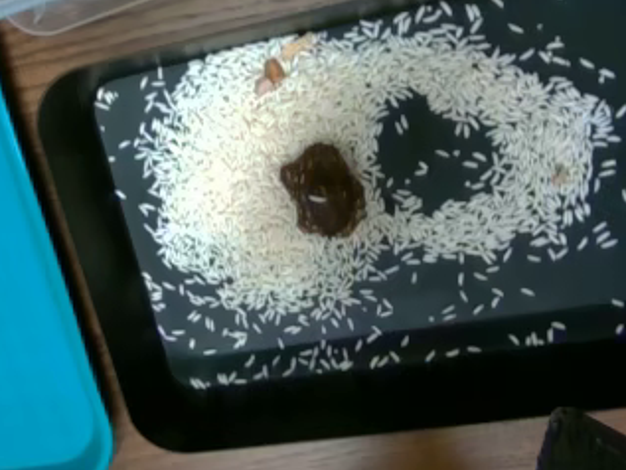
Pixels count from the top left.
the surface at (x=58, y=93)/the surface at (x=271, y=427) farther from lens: The surface at (x=271, y=427).
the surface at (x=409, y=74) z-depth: 27.8 cm.
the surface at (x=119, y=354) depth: 31.5 cm.
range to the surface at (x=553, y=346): 32.1 cm.
